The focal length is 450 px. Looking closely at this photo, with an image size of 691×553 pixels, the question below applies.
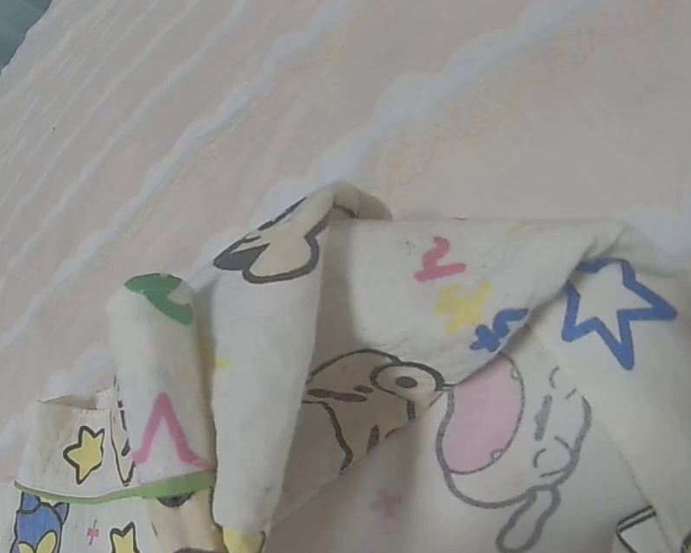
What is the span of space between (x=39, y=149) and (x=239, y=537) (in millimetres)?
444

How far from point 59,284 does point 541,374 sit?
9.66 inches

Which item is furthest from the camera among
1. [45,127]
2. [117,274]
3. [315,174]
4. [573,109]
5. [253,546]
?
[45,127]

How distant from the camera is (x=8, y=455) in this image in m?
0.187

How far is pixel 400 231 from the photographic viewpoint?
0.094 m

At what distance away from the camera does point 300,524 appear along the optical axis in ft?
0.347

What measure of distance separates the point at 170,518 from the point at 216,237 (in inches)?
4.84

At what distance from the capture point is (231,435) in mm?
66

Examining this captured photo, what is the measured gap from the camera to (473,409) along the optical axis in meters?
0.102

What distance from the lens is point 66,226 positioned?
25.3cm

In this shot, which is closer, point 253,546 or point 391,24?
point 253,546

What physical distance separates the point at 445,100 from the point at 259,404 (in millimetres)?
116

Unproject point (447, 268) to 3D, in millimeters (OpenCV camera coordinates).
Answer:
(20, -2, 93)

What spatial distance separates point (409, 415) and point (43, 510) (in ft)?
0.437

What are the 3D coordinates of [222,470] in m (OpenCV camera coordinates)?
(-0.018, 0.030, 0.064)

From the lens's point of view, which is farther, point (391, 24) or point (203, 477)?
point (391, 24)

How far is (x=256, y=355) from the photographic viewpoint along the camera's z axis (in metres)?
0.070

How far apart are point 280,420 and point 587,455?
6.4 cm

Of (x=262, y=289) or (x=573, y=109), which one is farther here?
(x=573, y=109)

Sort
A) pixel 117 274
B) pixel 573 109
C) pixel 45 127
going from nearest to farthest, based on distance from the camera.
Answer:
pixel 573 109, pixel 117 274, pixel 45 127

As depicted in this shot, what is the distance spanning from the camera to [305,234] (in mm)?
83

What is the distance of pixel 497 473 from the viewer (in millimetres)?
94

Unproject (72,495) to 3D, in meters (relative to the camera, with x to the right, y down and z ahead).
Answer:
(-0.091, 0.074, 0.121)
